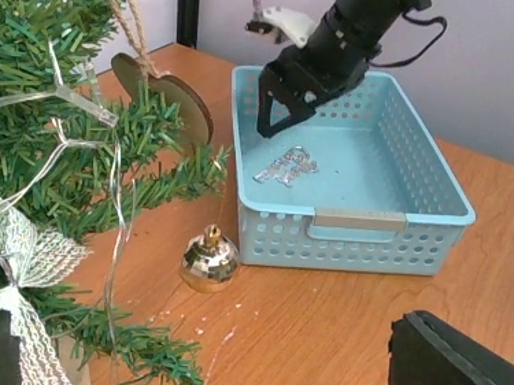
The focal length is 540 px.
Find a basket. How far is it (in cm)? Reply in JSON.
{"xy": [384, 187], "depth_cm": 63.1}
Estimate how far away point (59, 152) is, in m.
0.262
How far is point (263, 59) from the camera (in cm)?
96.2
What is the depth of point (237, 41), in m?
0.981
